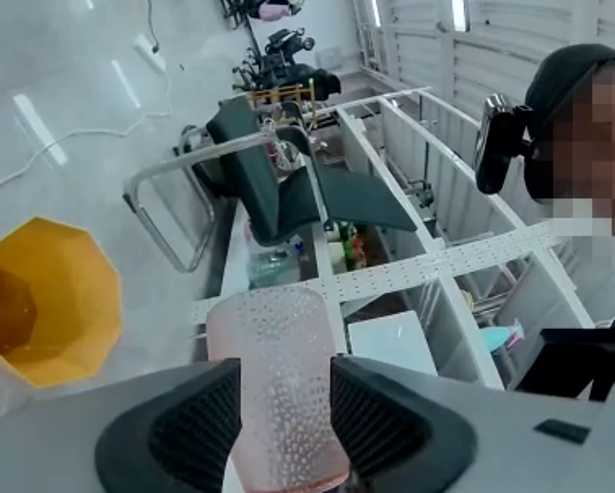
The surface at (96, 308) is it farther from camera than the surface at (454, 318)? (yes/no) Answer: no
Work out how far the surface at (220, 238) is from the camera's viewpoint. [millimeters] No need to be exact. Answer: 1374 millimetres
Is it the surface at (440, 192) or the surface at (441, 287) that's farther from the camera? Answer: the surface at (440, 192)
